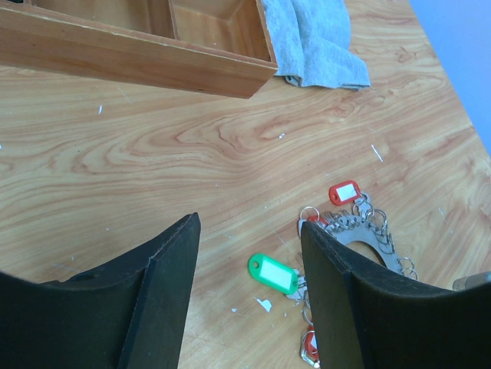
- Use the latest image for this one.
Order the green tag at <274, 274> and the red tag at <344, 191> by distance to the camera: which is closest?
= green tag
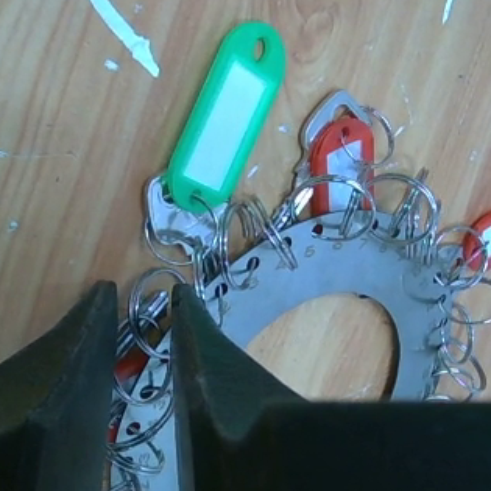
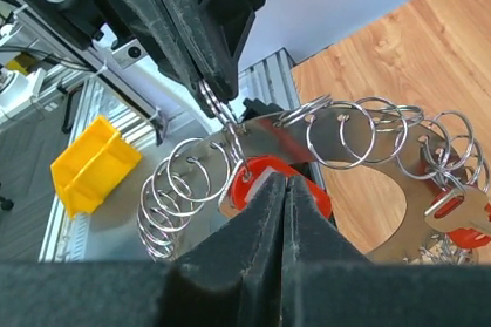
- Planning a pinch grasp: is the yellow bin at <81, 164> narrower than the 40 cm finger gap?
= yes
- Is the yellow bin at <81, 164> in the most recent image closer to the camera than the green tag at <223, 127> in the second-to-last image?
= no
